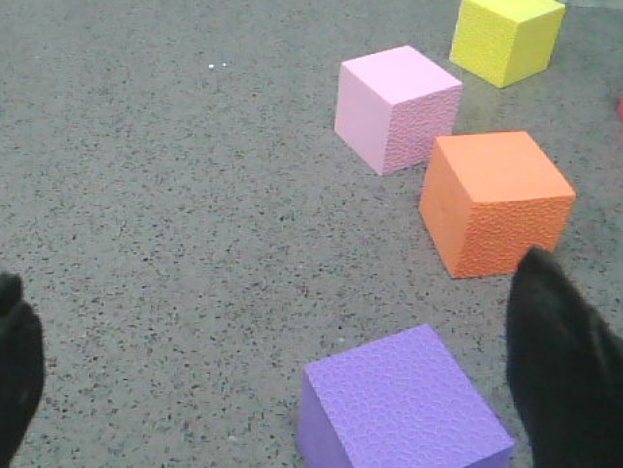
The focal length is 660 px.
1. distance from camera to point (x=333, y=424)? Give it in cm. Round it.
25cm
2. Looking at this photo, what's the depth of point (x=224, y=159)? Give it in cm. Round it.
47cm
3. How far away from the viewer does point (x=475, y=433) sit? Give it in cm. Round it.
26cm
4. Of point (x=589, y=451) and point (x=579, y=247), which is a longer way from the camera?
Point (x=579, y=247)
5. What is the depth value of point (x=451, y=341)? Give it in cm. Round it.
36cm
6. Distance between point (x=224, y=159) and point (x=475, y=433) please
Give it in cm. Round it.
28cm
7. I'd like to know the distance between point (x=451, y=341) and point (x=333, y=424). Give it in cm. Round it.
13cm
8. Estimate the distance that separates point (x=579, y=247) and point (x=589, y=451). Give it in cm. Round it.
37cm
